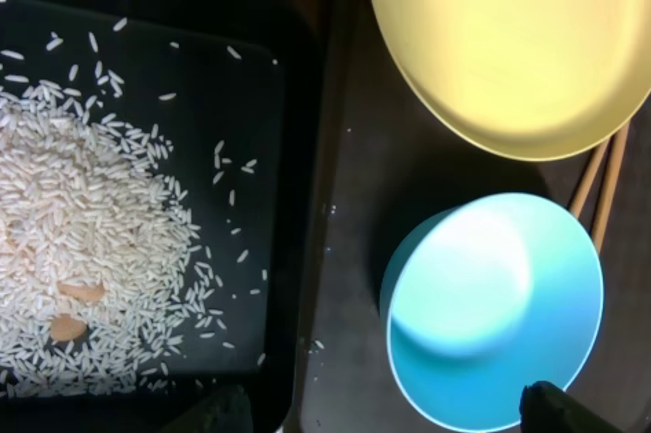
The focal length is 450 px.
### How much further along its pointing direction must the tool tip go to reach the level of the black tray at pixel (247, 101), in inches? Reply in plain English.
Close to 6 inches.

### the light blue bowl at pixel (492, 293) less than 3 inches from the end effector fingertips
no

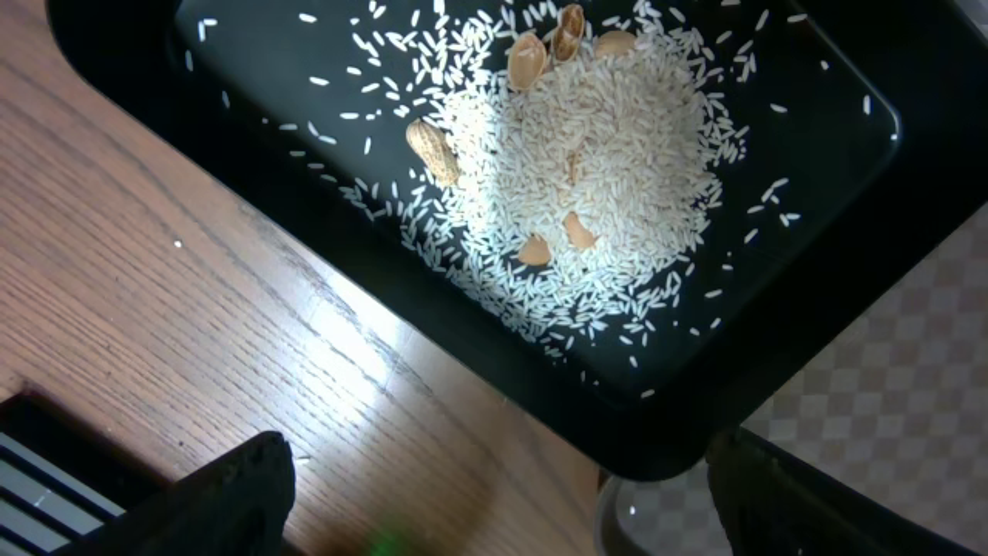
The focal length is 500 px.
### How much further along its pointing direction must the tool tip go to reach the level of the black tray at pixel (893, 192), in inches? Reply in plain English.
Close to 5 inches.

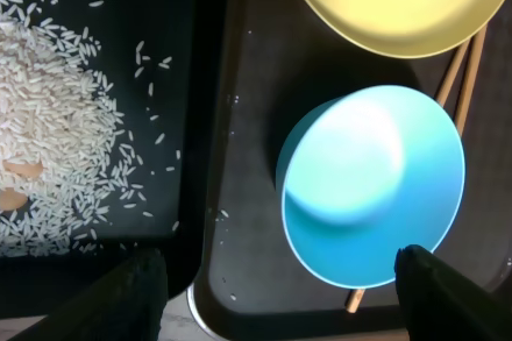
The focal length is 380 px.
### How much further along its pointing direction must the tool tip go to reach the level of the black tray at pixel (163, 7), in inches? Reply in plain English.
Close to 6 inches.

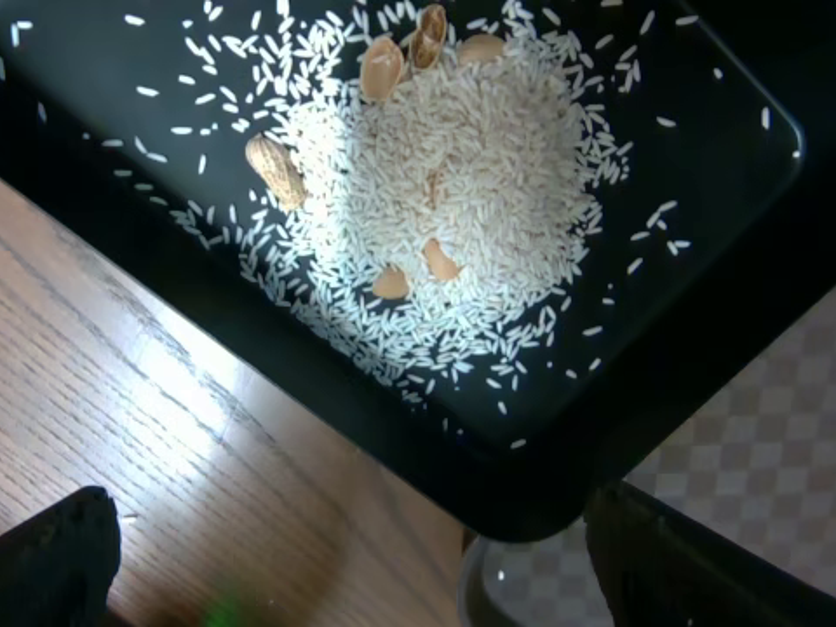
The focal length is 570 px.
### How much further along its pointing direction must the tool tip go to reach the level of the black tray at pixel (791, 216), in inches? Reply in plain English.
Close to 5 inches.

